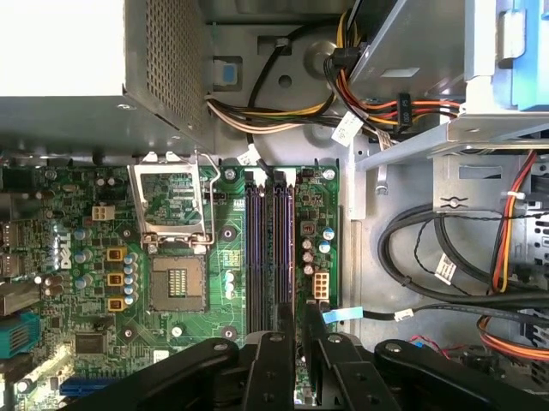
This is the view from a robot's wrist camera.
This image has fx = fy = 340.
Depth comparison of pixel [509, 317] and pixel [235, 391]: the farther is pixel [509, 317].
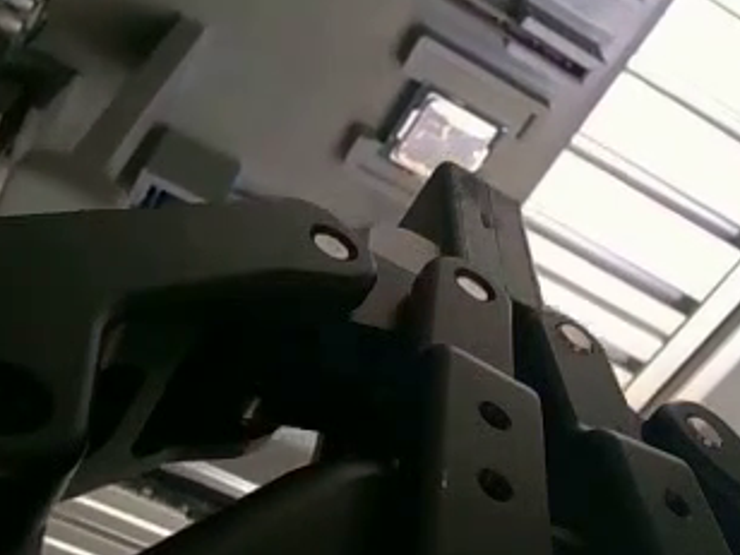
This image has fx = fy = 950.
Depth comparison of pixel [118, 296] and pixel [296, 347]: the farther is pixel [296, 347].
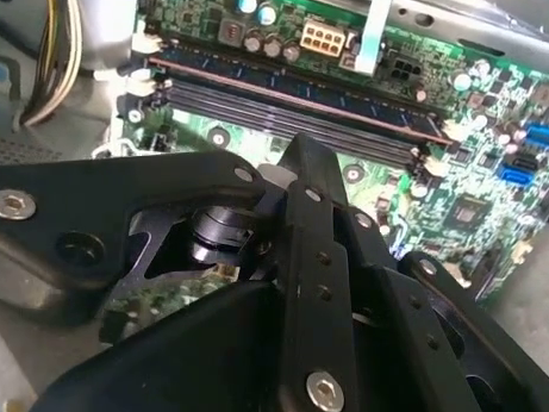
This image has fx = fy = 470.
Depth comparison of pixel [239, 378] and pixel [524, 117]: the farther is pixel [524, 117].
